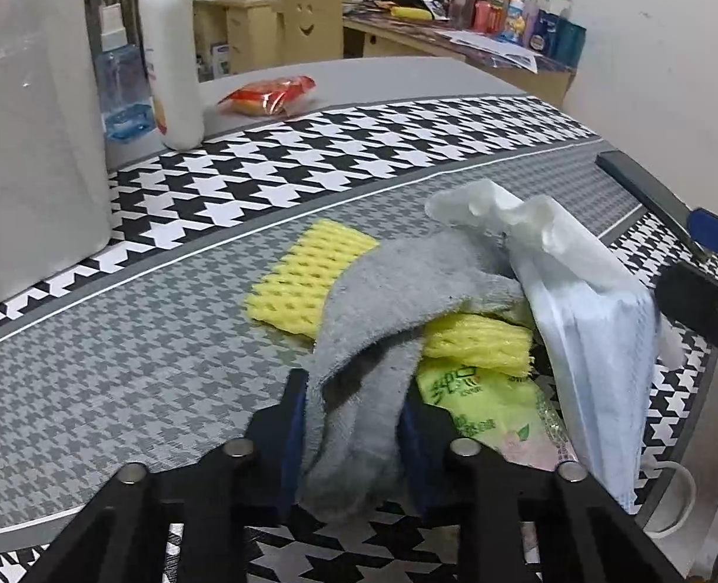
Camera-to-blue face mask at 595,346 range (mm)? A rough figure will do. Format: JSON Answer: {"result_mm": 91}
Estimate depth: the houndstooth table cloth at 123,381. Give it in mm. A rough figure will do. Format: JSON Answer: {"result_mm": 127}
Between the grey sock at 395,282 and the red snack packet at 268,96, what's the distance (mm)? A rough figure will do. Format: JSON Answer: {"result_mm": 244}
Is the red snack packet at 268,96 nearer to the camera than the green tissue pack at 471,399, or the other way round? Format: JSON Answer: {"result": "green tissue pack"}
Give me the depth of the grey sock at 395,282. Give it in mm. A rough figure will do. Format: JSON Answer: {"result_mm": 118}
